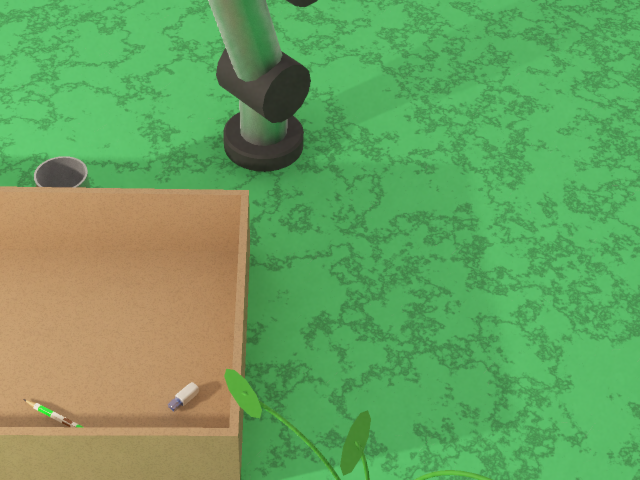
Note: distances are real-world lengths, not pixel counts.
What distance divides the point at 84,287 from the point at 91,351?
0.381 ft

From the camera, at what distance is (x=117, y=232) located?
1.38m

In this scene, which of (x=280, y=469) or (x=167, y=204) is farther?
(x=167, y=204)

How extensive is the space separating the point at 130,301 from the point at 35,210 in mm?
187

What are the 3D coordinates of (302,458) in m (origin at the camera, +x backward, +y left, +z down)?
(-1.181, 0.022, 0.273)

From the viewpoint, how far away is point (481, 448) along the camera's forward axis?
1.20 meters

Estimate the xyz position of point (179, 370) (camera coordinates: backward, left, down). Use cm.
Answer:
(-126.2, 18.7, 17.4)

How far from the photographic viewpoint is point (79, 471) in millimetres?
1111

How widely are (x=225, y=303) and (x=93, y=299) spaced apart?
18.7 centimetres

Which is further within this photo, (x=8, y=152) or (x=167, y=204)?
(x=8, y=152)

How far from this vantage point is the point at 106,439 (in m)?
1.06

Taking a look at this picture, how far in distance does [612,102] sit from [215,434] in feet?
3.36

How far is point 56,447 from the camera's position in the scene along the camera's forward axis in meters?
1.07

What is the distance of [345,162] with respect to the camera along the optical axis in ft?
5.14

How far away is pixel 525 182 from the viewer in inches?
61.00

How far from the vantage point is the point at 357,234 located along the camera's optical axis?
1453 mm

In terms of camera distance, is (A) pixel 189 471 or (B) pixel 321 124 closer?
(A) pixel 189 471
